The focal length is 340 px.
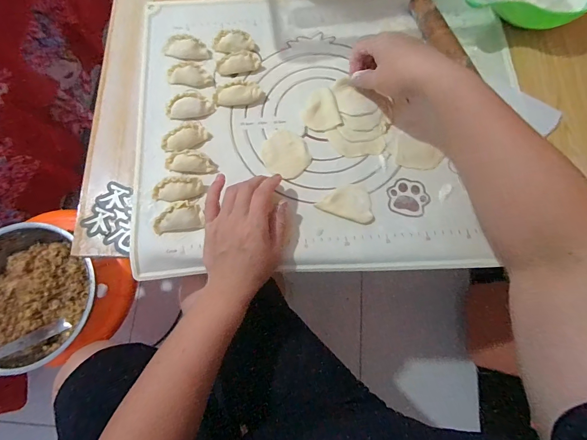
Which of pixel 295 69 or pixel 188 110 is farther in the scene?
pixel 295 69

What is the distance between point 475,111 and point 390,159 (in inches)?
4.63

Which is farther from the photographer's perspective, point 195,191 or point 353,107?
point 353,107

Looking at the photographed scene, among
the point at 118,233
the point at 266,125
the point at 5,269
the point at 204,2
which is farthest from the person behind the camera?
the point at 5,269

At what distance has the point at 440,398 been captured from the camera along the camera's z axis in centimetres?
85.6

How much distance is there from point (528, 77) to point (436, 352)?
0.661 metres

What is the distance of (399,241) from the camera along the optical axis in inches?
15.77

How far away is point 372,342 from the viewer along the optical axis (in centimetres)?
90.4

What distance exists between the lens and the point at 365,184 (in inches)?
16.48

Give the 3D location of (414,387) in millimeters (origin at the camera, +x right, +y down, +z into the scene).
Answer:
(300, 421, 872)

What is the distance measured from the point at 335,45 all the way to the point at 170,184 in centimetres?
29.6

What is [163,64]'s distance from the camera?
0.453 meters

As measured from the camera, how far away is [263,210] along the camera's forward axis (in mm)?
347

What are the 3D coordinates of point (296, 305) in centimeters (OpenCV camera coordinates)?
(0.6, 22.6, 89.0)

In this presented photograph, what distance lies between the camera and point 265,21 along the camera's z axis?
0.476 meters

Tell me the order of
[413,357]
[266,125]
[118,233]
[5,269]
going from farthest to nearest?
[413,357] > [5,269] > [266,125] > [118,233]

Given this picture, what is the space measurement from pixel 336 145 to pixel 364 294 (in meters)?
0.590

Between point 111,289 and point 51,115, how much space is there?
48.9cm

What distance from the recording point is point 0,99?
62.3 centimetres

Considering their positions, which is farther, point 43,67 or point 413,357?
point 413,357

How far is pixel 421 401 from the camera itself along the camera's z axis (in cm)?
86.0

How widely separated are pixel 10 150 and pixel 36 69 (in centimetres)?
20.7

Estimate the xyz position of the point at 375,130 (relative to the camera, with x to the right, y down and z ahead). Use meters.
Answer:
(0.100, -0.111, 0.428)
